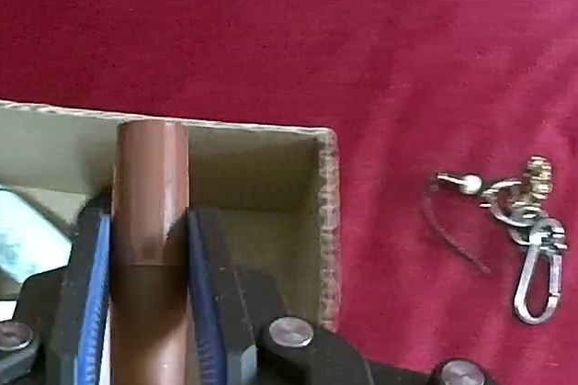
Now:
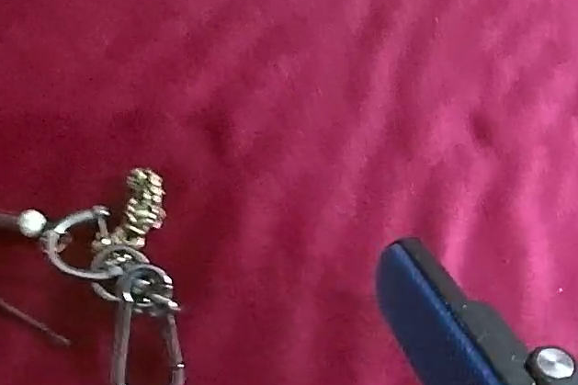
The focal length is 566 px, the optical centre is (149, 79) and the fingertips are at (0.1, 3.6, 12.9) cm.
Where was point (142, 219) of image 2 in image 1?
[540, 190]
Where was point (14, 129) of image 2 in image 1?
[446, 113]
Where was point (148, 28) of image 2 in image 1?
[530, 58]
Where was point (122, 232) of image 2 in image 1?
[528, 197]
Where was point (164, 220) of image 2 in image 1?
[549, 194]
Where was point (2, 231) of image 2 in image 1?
[449, 187]
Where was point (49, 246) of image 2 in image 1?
[487, 201]
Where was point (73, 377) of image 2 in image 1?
[485, 297]
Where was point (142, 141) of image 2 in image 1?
[530, 138]
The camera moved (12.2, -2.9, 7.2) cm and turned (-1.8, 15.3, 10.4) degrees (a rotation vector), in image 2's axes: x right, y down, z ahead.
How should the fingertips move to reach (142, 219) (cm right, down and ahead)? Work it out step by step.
In image 1: (540, 190)
Lens distortion: too large to triangulate
Estimated depth ~ 17.4 cm
Right of the camera = (x - centre x) * depth / focal length = (142 - 149) * 17.4 / 566 = -0.2 cm
Down from the camera = (y - centre y) * depth / focal length = (219 - 79) * 17.4 / 566 = 4.3 cm
From the fingertips = (right, down, depth) - fingertips = (-0.2, 4.3, 17.4) - (0.1, 3.6, 12.9) = (-0.3, 0.7, 4.5) cm
Would the fingertips close on that exact spot? no
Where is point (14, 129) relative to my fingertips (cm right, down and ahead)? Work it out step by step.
In image 1: (446, 113)
Lens distortion: too large to triangulate
Estimated depth ~ 19.8 cm
Right of the camera = (x - centre x) * depth / focal length = (14 - 149) * 19.8 / 566 = -4.7 cm
Down from the camera = (y - centre y) * depth / focal length = (129 - 79) * 19.8 / 566 = 1.7 cm
From the fingertips = (right, down, depth) - fingertips = (-4.7, 1.7, 19.8) - (0.1, 3.6, 12.9) = (-4.8, -1.9, 6.9) cm
Would the fingertips close on that exact spot? no
